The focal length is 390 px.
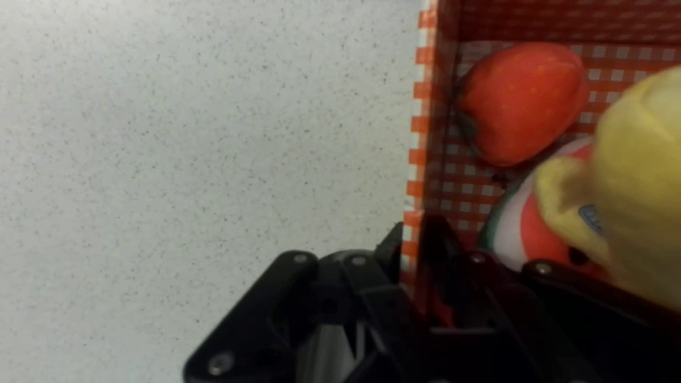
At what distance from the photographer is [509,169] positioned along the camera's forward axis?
208 millimetres

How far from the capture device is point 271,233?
25.3 centimetres

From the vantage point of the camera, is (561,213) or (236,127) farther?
(236,127)

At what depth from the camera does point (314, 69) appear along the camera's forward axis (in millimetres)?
233

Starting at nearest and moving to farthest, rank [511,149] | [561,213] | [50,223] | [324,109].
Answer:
[561,213] < [511,149] < [324,109] < [50,223]

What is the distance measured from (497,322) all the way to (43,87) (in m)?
0.309

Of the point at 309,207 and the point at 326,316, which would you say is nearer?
the point at 326,316

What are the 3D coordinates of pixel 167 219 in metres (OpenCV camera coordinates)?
(-0.118, 0.018, 0.264)

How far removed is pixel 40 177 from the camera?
0.276 meters

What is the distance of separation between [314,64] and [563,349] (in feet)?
0.647

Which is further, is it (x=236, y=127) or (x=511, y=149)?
(x=236, y=127)

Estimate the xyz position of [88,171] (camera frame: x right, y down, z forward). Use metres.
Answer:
(-0.174, -0.015, 0.268)

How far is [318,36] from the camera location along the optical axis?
230 mm

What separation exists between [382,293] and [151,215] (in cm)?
21.4

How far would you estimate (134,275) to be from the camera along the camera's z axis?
0.275 meters

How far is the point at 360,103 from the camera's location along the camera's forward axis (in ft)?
0.761

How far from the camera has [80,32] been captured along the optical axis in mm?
251

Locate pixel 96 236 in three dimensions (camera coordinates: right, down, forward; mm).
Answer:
(-173, 31, 276)

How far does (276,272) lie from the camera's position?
0.382ft

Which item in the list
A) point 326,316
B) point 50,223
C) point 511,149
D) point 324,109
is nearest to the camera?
point 326,316

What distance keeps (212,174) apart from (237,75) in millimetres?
65

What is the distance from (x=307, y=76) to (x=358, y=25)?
4.1cm

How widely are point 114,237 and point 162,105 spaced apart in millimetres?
100
